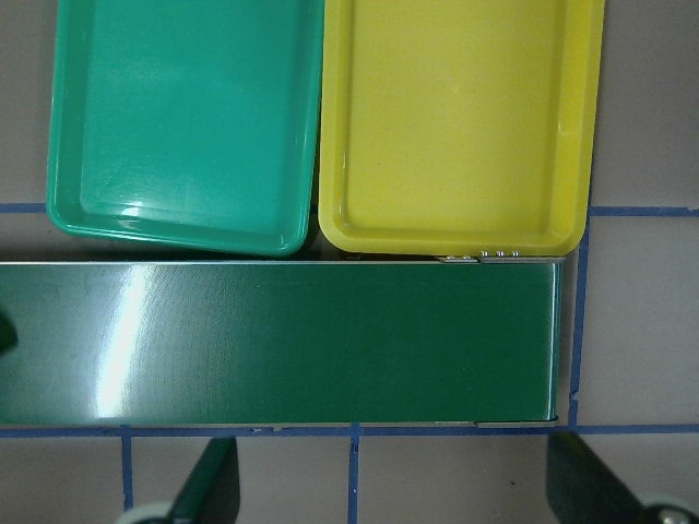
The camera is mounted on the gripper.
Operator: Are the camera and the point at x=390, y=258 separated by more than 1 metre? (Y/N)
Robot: N
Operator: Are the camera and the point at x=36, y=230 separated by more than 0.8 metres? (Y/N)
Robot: N
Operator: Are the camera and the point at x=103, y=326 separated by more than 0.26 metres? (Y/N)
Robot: Y
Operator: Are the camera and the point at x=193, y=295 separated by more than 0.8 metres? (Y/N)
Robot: N
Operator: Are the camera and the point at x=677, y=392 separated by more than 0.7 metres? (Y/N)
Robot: N
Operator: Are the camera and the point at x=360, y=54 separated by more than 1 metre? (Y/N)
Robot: N
